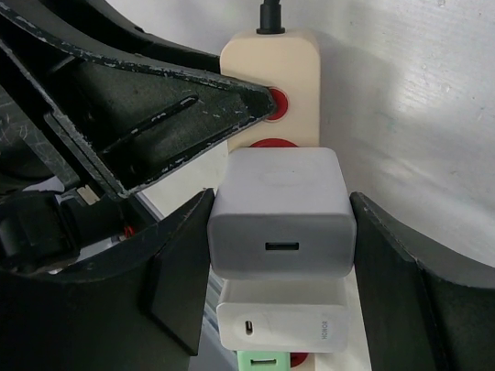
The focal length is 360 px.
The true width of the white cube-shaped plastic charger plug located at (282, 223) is 5.0 cm.
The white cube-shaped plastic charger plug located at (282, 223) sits 12.8 cm from the camera.
